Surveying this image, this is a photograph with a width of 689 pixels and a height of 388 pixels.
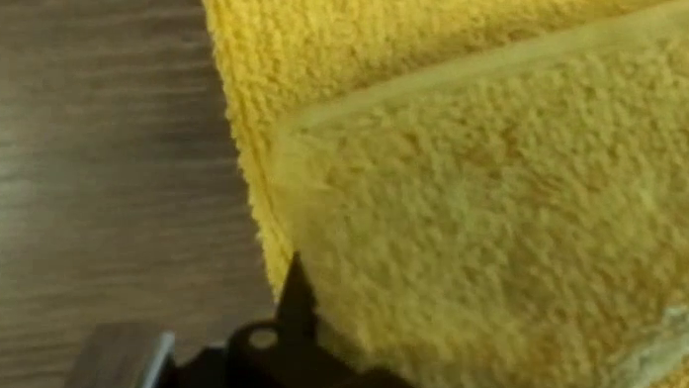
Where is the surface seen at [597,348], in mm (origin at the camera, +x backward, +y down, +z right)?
(-136, 30, 49)

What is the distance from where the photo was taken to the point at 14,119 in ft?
0.538

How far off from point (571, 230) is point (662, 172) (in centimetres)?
2.1

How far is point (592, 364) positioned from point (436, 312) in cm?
3.1

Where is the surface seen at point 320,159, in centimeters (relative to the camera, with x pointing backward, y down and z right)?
(-14.4, -0.7, -0.4)

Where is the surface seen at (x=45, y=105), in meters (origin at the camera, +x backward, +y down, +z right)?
(-0.162, -0.019, -0.063)

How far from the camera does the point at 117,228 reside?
0.171 metres

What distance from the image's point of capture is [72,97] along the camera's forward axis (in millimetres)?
160

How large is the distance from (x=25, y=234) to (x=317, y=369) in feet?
0.318

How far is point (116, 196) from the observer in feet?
0.550

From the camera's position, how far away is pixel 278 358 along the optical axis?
0.110 m

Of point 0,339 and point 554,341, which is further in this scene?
point 0,339

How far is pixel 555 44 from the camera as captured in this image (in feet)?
0.453

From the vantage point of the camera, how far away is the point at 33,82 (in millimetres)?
160

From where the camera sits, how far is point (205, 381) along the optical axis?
11.3cm

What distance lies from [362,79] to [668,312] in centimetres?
7.5

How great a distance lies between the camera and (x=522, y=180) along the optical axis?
0.139m

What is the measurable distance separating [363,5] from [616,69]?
0.168 feet
